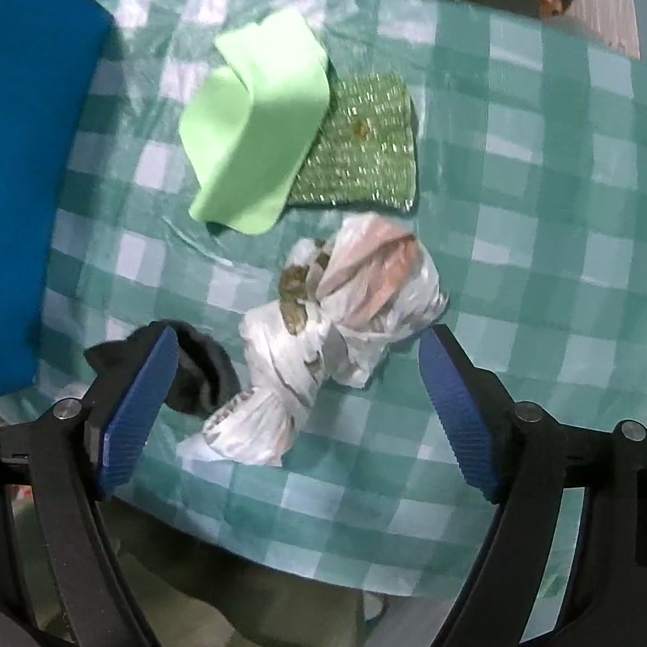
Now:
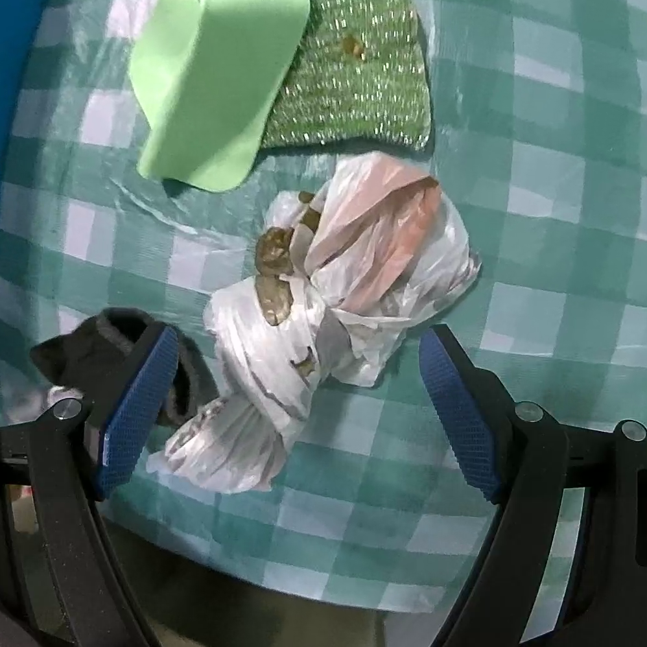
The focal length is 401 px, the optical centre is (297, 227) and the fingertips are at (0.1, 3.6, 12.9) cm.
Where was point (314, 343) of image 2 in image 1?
[322, 349]
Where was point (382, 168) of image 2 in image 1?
[376, 226]
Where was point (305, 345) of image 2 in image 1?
[315, 349]
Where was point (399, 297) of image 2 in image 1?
[384, 319]
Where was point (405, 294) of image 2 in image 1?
[389, 317]
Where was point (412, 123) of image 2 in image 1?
[400, 191]
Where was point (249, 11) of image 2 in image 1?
[286, 103]
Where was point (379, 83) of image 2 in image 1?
[378, 160]
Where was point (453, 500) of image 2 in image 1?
[427, 489]
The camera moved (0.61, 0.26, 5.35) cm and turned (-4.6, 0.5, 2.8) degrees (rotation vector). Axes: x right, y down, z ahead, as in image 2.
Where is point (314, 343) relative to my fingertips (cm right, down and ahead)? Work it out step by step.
Same point in image 1: (322, 349)
Lens distortion: small
Corrected for the turn = (322, 349) rotated by (4.6, -0.5, -2.8) degrees = (323, 313)
Shift in y = 313 - 343 = -30 px
Pixels from centre = 313 - 227 = 86 px
Depth = (focal length × move down - pixels from centre × move ahead) / shift = (401 × 0.26 - 86 × 5.35) / (-30) = (104.26 - 460.1) / (-30) = -355.84 / (-30) = 11.9 cm
Right of the camera ≈ 0.5 cm
Down from the camera ≈ 3.6 cm
Offset = (right, down, depth) - fingertips = (0.5, 3.6, 11.9) - (0.1, 3.6, 12.9) = (0.4, 0.0, -1.0) cm
Between the fingers? yes
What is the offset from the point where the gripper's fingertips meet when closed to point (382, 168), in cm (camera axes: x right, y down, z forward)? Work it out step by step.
Same point in image 1: (376, 226)
Lens distortion: small
Corrected for the turn = (376, 226) rotated by (4.6, -0.5, -2.8) degrees = (372, 190)
Shift in y = 190 - 168 = 22 px
Pixels from centre = 190 - 227 = -37 px
Depth = (focal length × move down - pixels from centre × move ahead) / shift = (401 × 0.26 - (-37) × 5.35) / 22 = (104.26 - (-197.95)) / 22 = 302.21 / 22 = 13.7 cm
Right of the camera = (x - centre x) × depth / focal length = (382 - 297) × 13.7 / 401 = 2.9 cm
Down from the camera = (y - centre y) × depth / focal length = (168 - 227) × 13.7 / 401 = -2.0 cm
Offset = (right, down, depth) - fingertips = (2.9, -2.0, 13.7) - (0.1, 3.6, 12.9) = (2.8, -5.6, 0.8) cm
Between the fingers? no
